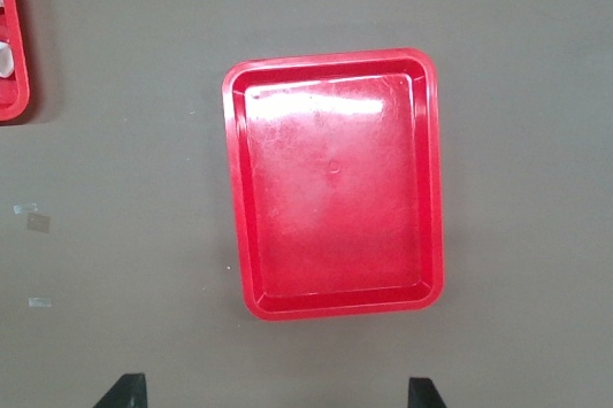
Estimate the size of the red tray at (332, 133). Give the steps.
Real size ≈ 32.9 cm
Opposite edges: (326, 55), (348, 314)
Apparent size = √((348 - 326)² + (314 - 55)²) = 260 px
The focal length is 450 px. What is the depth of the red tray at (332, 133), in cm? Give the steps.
Depth = focal length · real size / apparent size = 450 · 32.9 / 260 = 56.9 cm
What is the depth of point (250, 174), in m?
0.58
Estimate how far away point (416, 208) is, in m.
0.60
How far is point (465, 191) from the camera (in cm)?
59.4
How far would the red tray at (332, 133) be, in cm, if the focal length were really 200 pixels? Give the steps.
Depth = focal length · real size / apparent size = 200 · 32.9 / 260 = 25.3 cm
